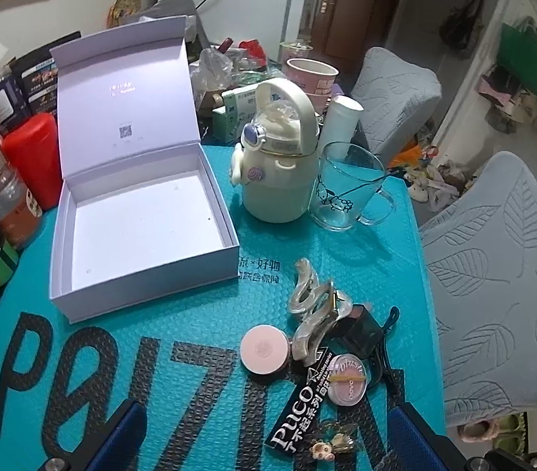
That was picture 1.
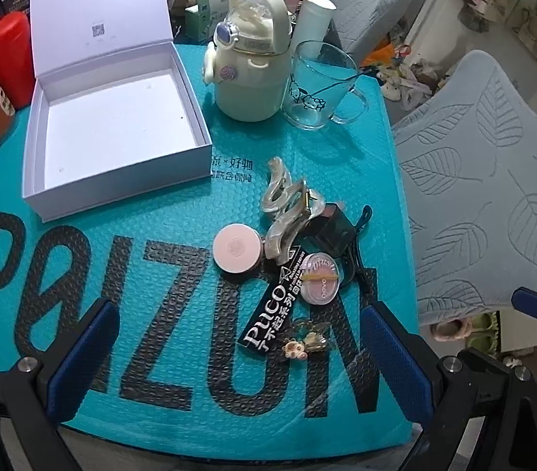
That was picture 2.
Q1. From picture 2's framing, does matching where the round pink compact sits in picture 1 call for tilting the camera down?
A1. no

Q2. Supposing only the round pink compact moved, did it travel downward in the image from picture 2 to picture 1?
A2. yes

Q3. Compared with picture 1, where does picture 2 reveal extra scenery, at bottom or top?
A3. bottom

